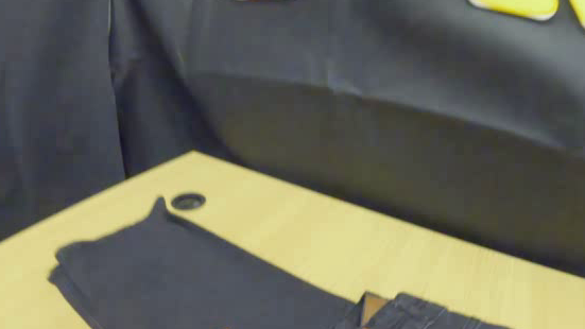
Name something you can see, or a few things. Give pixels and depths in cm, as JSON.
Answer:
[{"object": "cuffs", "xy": [92, 258], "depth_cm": 37.2}]

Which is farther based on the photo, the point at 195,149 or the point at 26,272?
the point at 195,149

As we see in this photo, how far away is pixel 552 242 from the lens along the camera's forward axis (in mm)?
381

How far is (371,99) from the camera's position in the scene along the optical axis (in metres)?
0.449

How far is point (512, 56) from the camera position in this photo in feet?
1.108

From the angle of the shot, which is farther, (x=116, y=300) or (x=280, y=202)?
(x=280, y=202)

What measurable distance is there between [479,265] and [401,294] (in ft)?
0.549

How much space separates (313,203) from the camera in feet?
1.780

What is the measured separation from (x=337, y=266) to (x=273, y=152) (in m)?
0.252

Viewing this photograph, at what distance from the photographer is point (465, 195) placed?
435mm

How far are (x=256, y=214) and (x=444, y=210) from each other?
283 millimetres

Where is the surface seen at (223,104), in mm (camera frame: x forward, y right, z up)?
(573, -118, 119)

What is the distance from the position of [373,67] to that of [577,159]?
30.8 cm

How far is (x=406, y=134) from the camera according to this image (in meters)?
0.446

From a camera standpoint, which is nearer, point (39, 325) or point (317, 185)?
point (39, 325)

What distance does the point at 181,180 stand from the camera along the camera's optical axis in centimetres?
59.8

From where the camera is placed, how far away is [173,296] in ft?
1.082

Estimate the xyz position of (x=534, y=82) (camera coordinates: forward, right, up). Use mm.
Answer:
(331, 295, 124)
